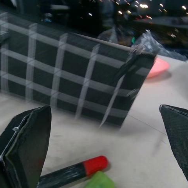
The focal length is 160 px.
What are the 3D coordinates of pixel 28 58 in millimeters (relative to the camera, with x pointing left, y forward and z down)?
(88, 202, -48)

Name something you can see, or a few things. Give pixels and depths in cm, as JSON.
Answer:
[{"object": "pouch", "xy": [66, 74], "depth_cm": 20.6}]

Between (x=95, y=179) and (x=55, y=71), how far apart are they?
0.468 ft

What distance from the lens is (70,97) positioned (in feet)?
0.723

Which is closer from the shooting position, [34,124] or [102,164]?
[34,124]

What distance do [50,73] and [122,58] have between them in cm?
9.6

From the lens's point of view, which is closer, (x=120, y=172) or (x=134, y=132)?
(x=120, y=172)

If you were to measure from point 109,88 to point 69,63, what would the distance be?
0.202ft

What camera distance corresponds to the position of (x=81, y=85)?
8.28 inches

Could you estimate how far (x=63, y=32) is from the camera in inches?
7.20

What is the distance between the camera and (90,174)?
18.8 cm

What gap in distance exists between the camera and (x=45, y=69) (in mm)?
206

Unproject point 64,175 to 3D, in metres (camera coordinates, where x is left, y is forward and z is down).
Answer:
(0.035, 0.178, 0.096)

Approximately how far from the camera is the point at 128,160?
0.689ft

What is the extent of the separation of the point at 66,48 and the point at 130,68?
0.083m

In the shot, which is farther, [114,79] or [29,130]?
[114,79]

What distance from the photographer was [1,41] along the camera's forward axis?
0.633 feet

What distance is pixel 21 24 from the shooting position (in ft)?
0.607
